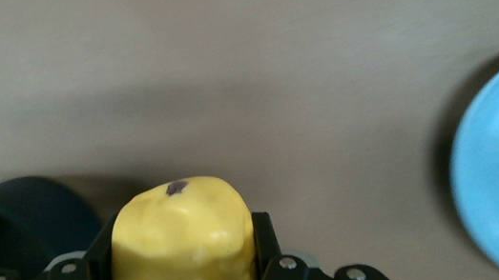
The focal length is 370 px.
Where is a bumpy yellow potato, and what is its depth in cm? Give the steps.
Position in the image: (183, 236)
Edges: (112, 249), (254, 249)
Span in the image = 254 - 112 = 142 px
True span ≈ 5.0 cm
Depth = focal length × true span / span in the image = 370 × 5.0 / 142 = 13.0 cm
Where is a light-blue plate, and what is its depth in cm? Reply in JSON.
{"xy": [484, 153], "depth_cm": 28.7}
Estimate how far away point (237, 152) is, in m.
0.329
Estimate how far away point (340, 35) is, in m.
0.309
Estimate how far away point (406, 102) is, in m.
0.304
